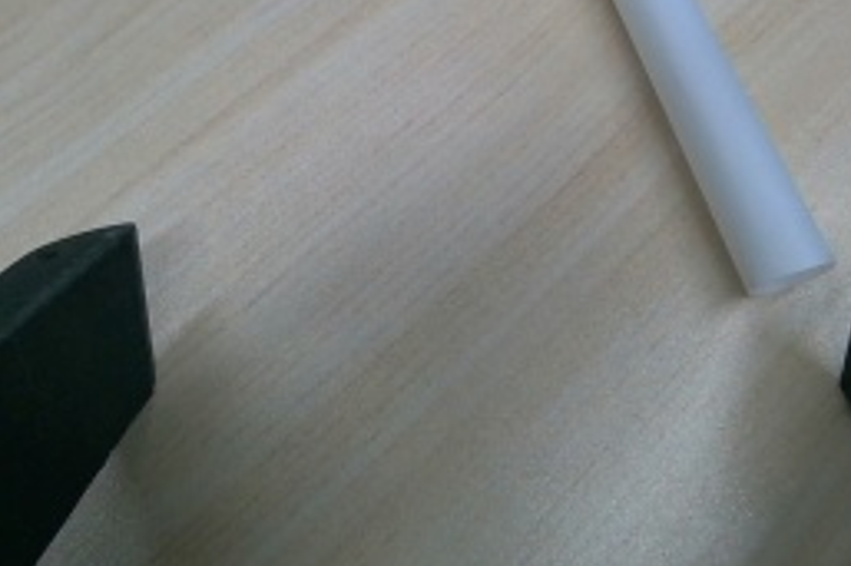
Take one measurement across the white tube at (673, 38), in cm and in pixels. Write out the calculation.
Physical size ≈ 1.1 cm
Edges: (642, 54), (707, 22)
Size in pixels = √((707 − 642)² + (54 − 22)²) = 72 px
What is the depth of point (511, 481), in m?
0.095
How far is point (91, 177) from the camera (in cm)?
11.5
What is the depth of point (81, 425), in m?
0.071
